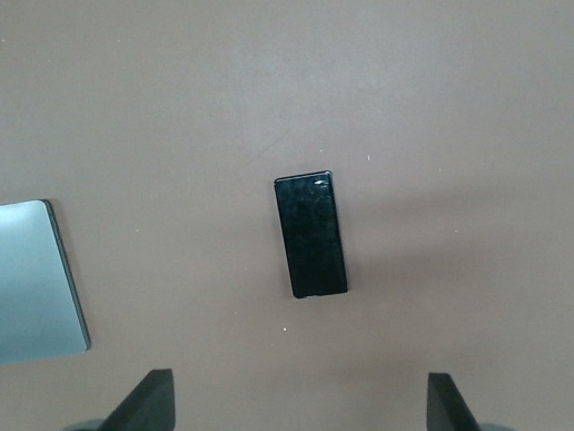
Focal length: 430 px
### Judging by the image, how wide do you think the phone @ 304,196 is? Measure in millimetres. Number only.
69

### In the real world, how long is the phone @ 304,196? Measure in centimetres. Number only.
15.7

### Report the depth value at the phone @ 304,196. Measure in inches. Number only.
21.2

